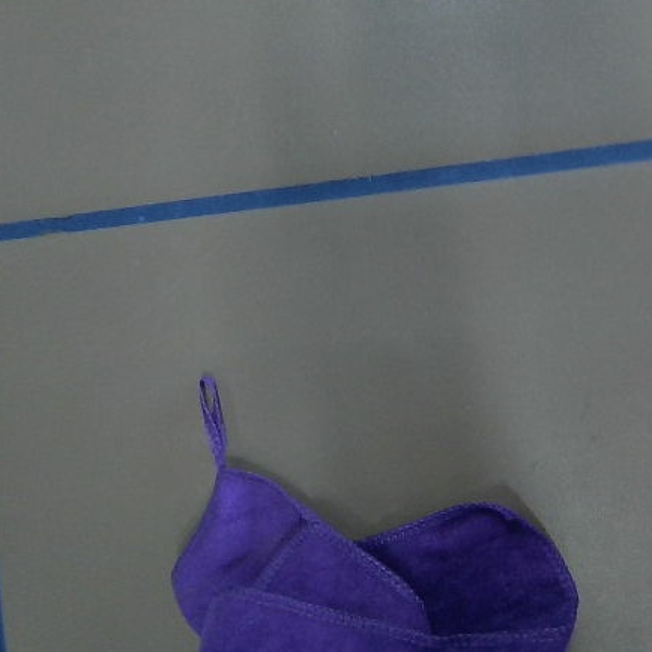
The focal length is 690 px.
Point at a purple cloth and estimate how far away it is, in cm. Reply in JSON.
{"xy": [266, 577], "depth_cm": 35.7}
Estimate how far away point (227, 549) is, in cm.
36.7
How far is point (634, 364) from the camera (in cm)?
34.0
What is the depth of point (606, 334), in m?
0.342
